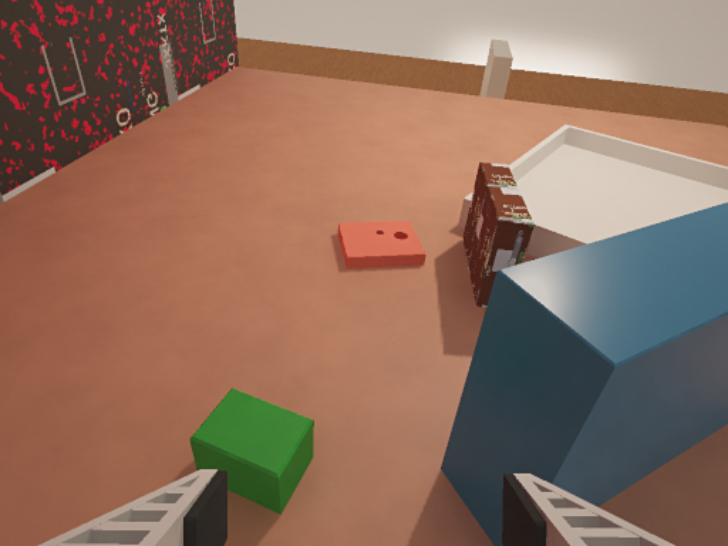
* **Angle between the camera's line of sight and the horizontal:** 36 deg
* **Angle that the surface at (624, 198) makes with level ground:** 0 deg
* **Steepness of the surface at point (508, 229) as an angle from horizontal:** 89 deg
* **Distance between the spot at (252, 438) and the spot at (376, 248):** 23.6 centimetres
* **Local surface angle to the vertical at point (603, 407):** 0 deg
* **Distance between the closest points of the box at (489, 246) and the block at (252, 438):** 19.2 centimetres
